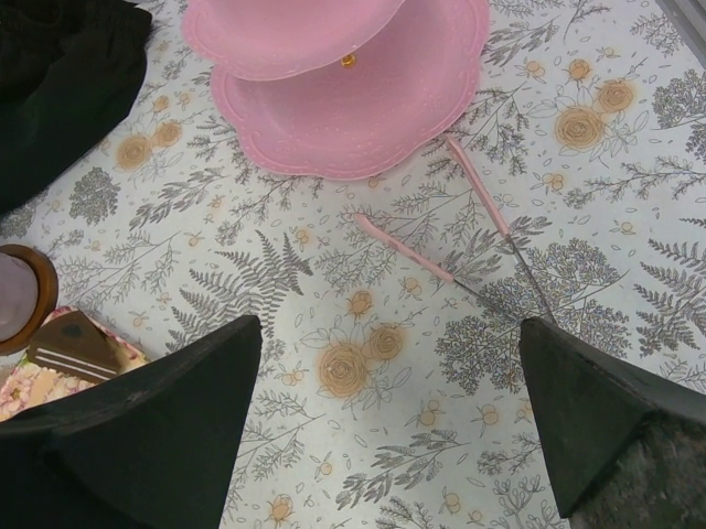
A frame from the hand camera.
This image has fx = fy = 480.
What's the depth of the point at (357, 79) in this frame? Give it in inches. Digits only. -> 17.7
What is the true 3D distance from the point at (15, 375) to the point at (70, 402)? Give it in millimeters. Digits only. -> 457
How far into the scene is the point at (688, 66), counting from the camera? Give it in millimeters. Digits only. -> 371
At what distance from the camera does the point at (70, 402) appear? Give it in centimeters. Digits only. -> 8.5
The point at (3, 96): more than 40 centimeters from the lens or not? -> Yes.
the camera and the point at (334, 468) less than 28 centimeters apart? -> No.
